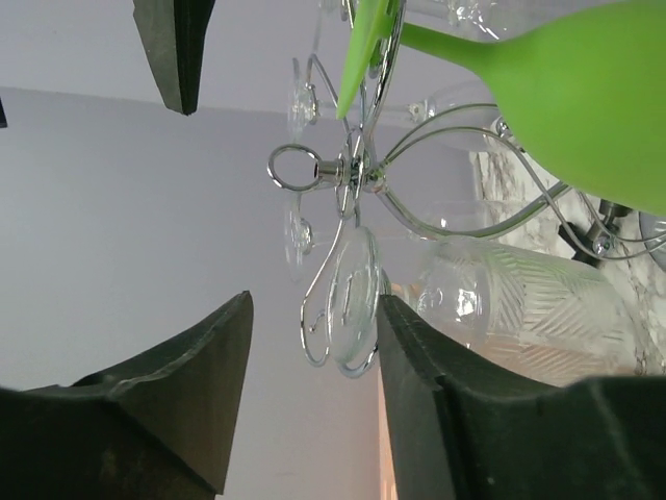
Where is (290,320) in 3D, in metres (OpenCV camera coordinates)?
(-0.065, 0.094, 0.586)

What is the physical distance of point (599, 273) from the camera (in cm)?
43.4

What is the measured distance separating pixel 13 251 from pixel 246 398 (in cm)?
36.2

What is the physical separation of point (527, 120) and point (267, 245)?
47.9 cm

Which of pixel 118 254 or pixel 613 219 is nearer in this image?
pixel 613 219

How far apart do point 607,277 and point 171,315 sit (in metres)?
0.535

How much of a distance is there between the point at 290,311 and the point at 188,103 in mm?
462

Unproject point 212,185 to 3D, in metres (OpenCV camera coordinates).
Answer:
(-0.186, -0.104, 0.616)

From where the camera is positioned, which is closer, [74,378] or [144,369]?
[144,369]

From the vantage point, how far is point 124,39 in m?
0.507

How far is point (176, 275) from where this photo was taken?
569mm

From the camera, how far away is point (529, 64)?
15.6cm

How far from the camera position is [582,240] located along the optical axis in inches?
17.73

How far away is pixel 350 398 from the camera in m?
0.573

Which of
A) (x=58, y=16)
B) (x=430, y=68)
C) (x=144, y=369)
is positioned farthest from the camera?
(x=430, y=68)

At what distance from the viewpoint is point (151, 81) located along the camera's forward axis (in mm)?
584

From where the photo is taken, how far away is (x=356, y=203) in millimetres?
237

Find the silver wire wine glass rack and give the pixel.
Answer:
[354, 172]
